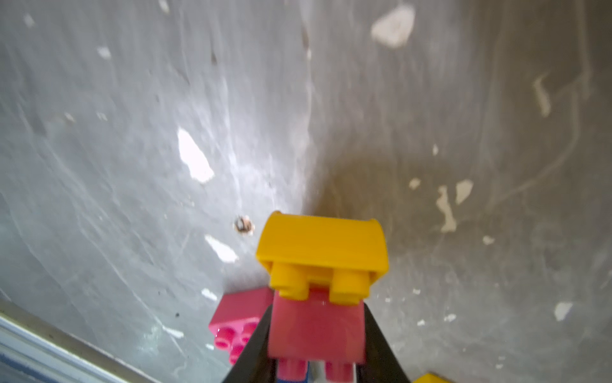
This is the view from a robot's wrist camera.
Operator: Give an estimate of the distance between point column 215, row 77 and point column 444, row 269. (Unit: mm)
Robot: about 137 millimeters
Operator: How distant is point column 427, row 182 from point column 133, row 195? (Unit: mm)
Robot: about 140 millimeters
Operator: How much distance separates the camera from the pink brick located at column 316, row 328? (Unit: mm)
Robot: about 71 millimeters
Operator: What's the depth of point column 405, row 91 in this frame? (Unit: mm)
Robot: about 79 millimeters
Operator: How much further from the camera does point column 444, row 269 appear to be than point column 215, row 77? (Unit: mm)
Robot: about 35 millimeters
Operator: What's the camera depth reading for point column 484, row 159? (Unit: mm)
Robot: about 88 millimeters
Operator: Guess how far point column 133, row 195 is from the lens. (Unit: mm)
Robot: about 106 millimeters
